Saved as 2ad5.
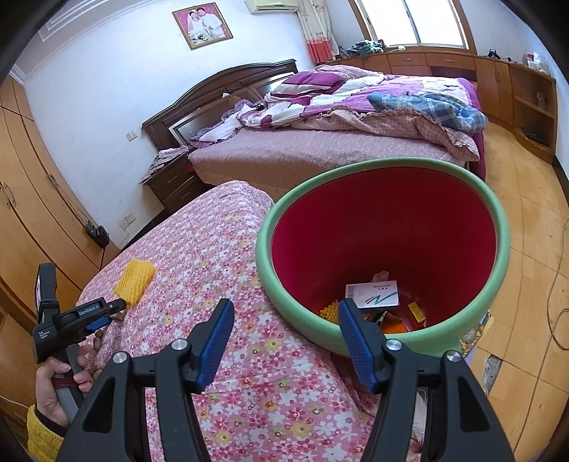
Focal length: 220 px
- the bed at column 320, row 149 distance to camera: 0.680 meters
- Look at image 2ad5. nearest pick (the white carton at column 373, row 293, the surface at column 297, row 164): the white carton at column 373, row 293
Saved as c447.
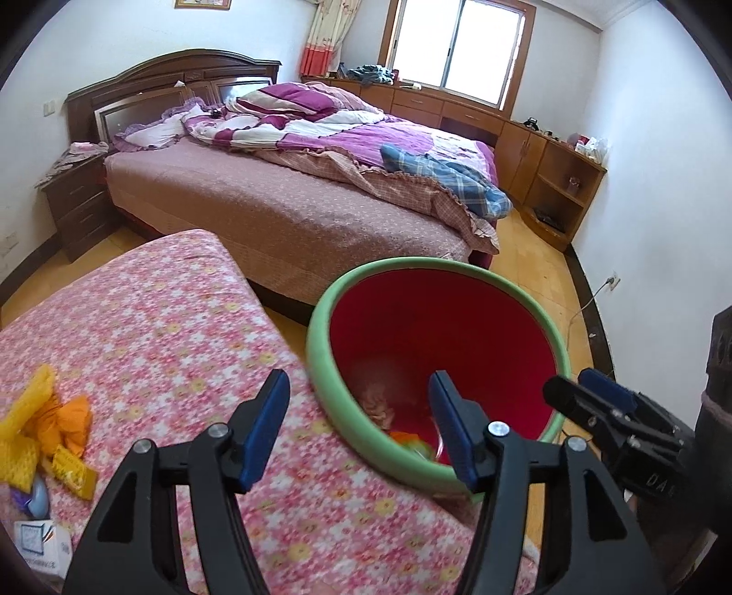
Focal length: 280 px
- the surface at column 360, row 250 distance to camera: 0.619 meters
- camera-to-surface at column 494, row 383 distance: 0.317 meters
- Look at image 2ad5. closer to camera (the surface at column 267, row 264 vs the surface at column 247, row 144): the surface at column 267, row 264
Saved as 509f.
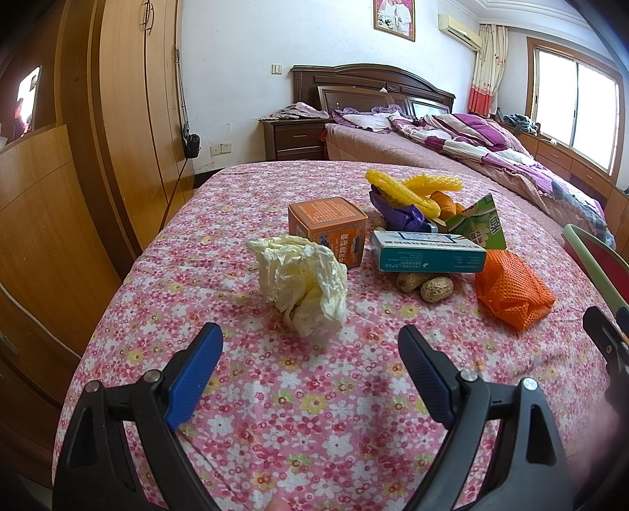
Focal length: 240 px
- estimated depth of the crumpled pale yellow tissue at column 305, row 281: 0.132 meters
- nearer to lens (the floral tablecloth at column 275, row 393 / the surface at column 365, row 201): the floral tablecloth at column 275, row 393
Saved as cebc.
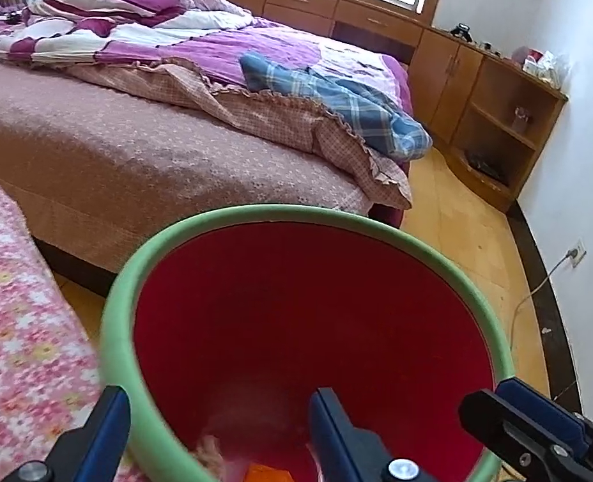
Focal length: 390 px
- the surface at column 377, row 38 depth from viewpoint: 2.521 meters
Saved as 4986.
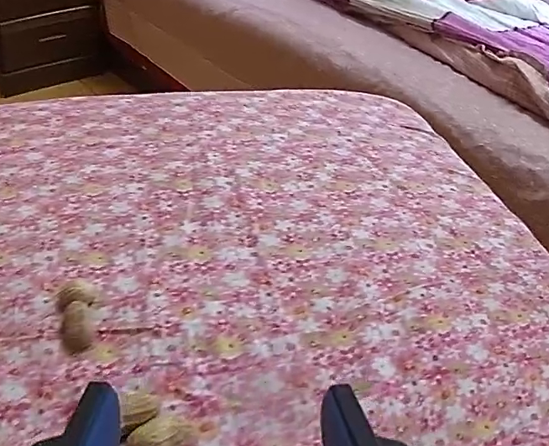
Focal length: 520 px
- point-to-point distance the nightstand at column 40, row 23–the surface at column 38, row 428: 1.745 meters
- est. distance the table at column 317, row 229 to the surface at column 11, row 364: 0.202 meters
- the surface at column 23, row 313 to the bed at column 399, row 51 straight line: 1.008 meters
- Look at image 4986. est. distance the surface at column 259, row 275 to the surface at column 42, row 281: 0.122 meters
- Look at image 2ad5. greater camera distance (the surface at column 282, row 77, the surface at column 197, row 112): the surface at column 282, row 77
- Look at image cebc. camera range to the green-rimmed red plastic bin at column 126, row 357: 0.149 meters
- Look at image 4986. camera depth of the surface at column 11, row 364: 0.216 meters
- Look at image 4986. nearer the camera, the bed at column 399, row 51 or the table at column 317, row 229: the table
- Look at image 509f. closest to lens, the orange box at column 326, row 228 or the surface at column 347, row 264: the orange box at column 326, row 228
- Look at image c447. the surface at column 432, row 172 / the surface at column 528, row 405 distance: 0.563 meters
